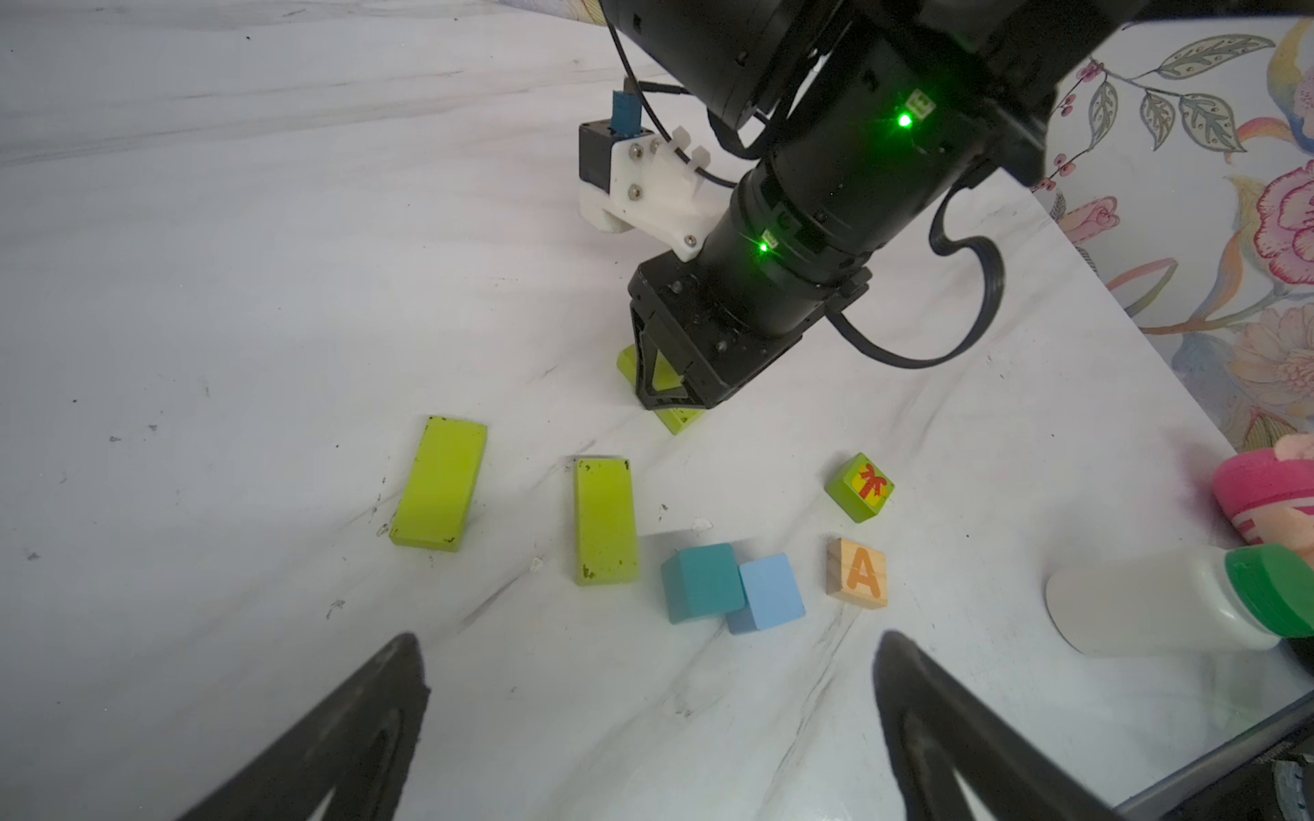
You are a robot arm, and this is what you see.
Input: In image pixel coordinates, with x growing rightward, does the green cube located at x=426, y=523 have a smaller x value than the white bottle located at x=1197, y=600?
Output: yes
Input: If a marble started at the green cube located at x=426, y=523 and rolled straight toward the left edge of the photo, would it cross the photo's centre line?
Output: no
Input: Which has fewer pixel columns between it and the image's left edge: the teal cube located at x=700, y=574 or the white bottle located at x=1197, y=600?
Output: the teal cube
